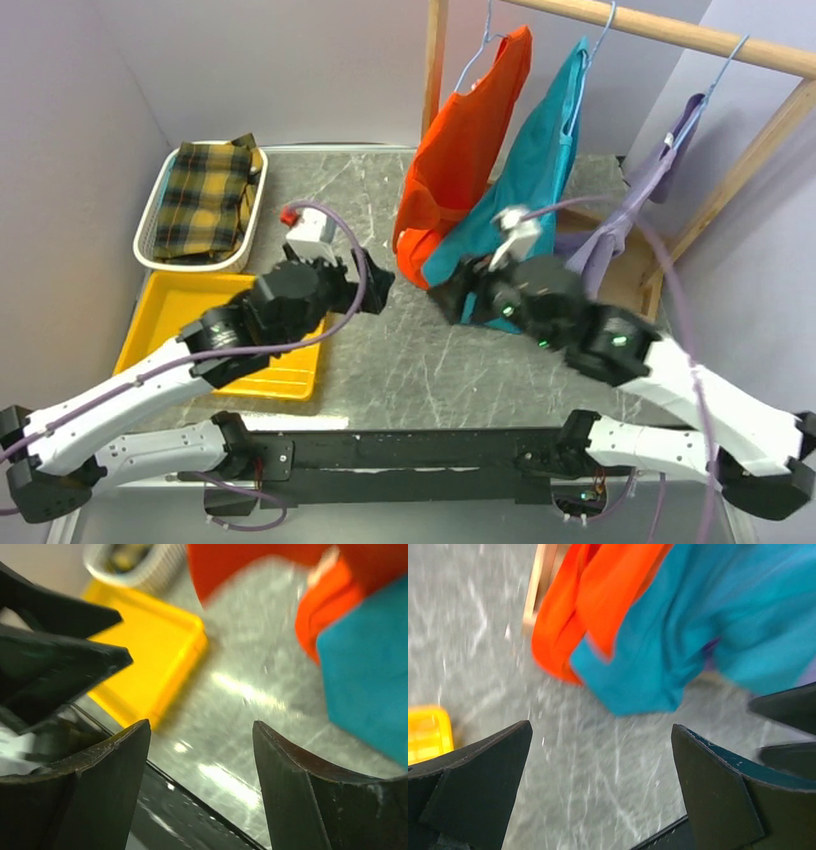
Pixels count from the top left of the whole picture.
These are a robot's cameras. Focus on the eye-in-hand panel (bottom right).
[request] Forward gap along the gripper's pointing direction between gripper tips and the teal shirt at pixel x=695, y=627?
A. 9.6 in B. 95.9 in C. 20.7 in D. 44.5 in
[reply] A. 9.6 in
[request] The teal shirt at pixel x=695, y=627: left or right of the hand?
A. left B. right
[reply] B. right
